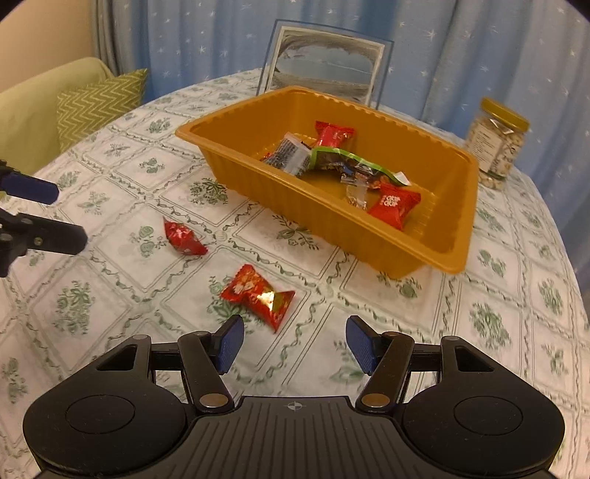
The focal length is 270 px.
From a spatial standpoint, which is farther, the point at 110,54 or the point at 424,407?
the point at 110,54

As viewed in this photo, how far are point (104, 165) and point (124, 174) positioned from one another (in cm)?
5.2

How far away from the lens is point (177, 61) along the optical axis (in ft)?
2.688

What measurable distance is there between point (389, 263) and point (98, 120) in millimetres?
995

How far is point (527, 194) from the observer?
384mm

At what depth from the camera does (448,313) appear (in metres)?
0.199

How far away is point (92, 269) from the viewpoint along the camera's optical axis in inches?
7.31

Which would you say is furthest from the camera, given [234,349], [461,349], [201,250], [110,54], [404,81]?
[110,54]

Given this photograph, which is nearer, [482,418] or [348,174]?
[482,418]

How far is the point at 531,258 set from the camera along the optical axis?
0.256 meters

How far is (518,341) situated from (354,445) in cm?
24.2

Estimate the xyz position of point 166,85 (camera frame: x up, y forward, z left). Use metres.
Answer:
(0.708, 0.898, 0.536)

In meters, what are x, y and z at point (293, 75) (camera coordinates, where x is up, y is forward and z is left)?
(0.317, 0.413, 0.002)

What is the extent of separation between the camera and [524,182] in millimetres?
430

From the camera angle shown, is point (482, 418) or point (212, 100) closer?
point (482, 418)

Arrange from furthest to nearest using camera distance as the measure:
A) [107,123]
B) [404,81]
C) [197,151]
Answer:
[107,123] > [404,81] > [197,151]

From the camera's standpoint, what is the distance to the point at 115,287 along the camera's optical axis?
0.589 ft

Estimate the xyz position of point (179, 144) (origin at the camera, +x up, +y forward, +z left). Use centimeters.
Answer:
(14.9, 32.9, 15.5)

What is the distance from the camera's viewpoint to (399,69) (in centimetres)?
50.6

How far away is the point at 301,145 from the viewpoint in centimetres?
28.8

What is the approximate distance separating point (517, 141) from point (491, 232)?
0.622 ft

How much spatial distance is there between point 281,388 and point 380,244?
0.386 feet

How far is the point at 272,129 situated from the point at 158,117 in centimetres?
22.5
